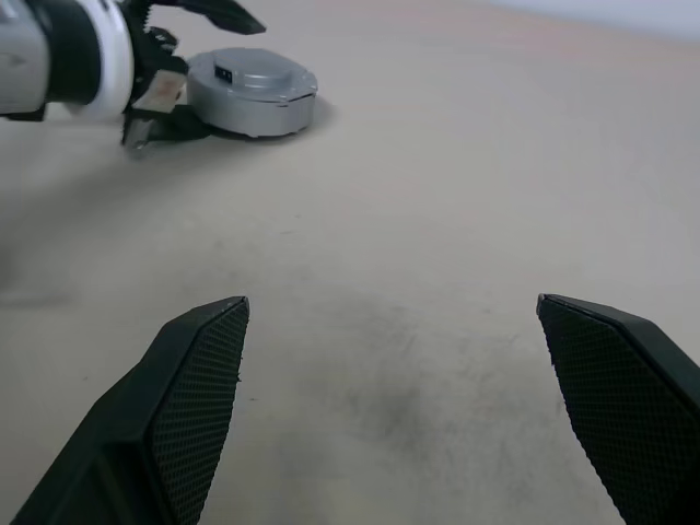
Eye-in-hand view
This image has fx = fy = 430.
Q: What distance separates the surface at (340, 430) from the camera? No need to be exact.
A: 15 cm
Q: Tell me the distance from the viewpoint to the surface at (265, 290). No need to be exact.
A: 19 cm
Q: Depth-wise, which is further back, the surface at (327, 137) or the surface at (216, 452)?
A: The surface at (327, 137)
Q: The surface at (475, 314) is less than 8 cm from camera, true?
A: No
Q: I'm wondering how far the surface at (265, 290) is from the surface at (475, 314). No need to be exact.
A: 9 cm
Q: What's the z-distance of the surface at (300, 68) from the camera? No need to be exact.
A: 30 cm
